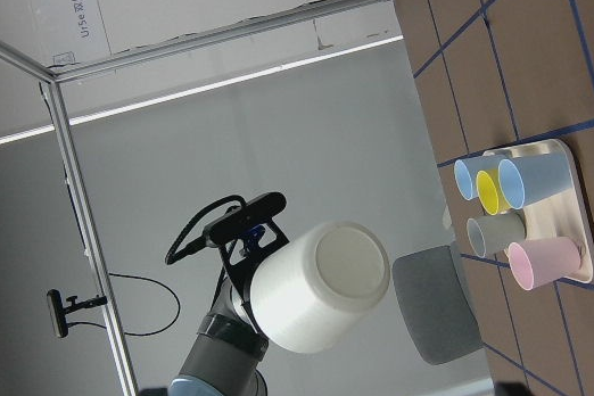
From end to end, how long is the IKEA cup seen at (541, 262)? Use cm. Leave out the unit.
10.3
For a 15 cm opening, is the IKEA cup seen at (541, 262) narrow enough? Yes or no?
yes
